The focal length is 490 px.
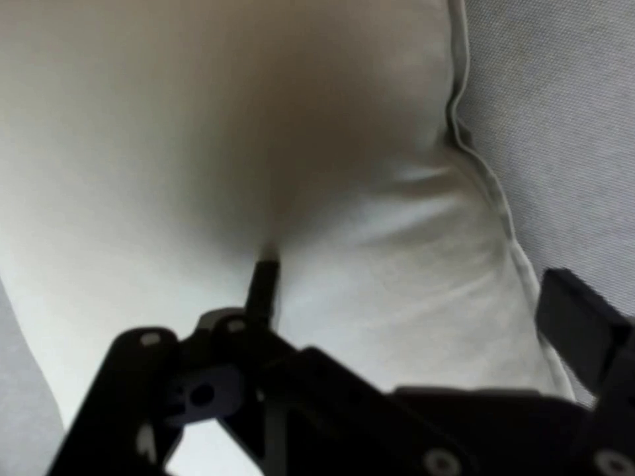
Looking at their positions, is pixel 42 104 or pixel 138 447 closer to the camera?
pixel 138 447

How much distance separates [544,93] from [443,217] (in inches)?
3.80

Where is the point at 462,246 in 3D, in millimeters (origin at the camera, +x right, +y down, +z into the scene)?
(55, 3, 187)

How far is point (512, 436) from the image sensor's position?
0.282ft

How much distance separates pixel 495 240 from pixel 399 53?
0.082 meters

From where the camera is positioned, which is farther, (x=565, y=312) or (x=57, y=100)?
(x=57, y=100)

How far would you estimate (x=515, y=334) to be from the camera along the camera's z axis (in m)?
0.187

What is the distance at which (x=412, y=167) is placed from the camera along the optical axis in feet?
0.620

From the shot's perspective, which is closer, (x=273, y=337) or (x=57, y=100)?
(x=273, y=337)

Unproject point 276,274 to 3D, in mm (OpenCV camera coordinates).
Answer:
(-13, 11, 147)

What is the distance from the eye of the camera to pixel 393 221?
0.186 metres

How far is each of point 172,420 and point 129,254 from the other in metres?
0.130

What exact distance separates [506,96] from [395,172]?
91 millimetres

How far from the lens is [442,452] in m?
0.071

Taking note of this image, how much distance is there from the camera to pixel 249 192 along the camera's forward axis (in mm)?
200

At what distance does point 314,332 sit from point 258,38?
4.75 inches

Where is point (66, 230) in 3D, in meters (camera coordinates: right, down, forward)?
(-0.124, -0.004, 0.239)

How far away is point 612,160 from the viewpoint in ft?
0.743

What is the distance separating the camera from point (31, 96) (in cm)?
23.6

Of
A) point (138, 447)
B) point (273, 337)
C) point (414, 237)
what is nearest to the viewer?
point (138, 447)

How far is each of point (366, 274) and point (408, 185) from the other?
38mm

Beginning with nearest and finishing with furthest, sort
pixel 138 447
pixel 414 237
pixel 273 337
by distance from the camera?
pixel 138 447, pixel 273 337, pixel 414 237

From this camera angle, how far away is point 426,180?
0.620 feet
